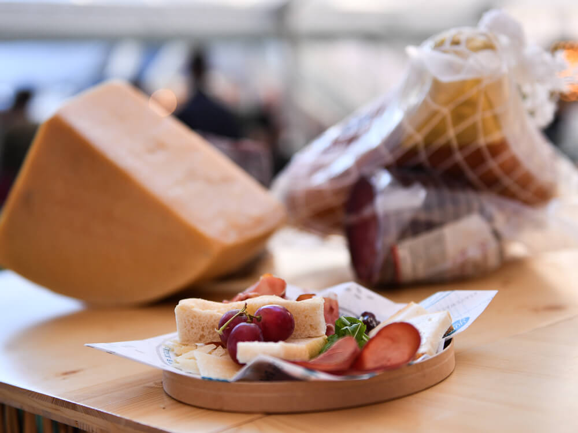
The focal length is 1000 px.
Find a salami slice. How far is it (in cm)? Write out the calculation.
Location: (389, 348)
Edges: (352, 370), (418, 331)
Apparent size = √((418 − 352)² + (370 − 331)²) = 77 px
Actual size ≈ 5.0 cm
Distance from the camera = focal length × actual size ÷ apparent size = 1000 × 5.0 ÷ 77 = 64.9 cm
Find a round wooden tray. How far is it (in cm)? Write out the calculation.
Location: (308, 389)
Edges: (171, 396), (451, 370)
Apparent size = √((451 − 171)² + (396 − 370)²) = 281 px
Actual size ≈ 18.9 cm
Distance from the camera = focal length × actual size ÷ apparent size = 1000 × 18.9 ÷ 281 = 67.3 cm
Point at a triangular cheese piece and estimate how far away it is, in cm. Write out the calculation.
Location: (430, 331)
Edges: (418, 357), (440, 311)
Apparent size = √((440 − 418)² + (357 − 311)²) = 51 px
Actual size ≈ 3.7 cm
Distance from the camera = focal length × actual size ÷ apparent size = 1000 × 3.7 ÷ 51 = 72.5 cm
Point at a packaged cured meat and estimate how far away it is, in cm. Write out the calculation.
Location: (443, 126)
Edges: (278, 193), (560, 77)
Apparent size = √((560 − 278)² + (193 − 77)²) = 305 px
Actual size ≈ 33.1 cm
Distance from the camera = focal length × actual size ÷ apparent size = 1000 × 33.1 ÷ 305 = 108.5 cm
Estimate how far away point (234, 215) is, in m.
1.125
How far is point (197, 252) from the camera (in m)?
1.061
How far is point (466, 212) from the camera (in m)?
1.109
